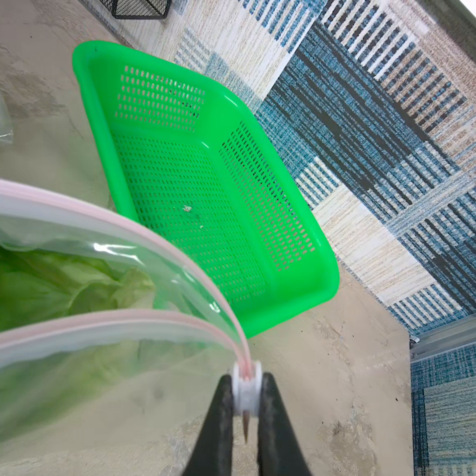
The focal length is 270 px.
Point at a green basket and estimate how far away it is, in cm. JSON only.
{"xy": [199, 179], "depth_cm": 45.9}
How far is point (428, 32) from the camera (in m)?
0.384
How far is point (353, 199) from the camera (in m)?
0.536
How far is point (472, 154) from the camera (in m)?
0.426
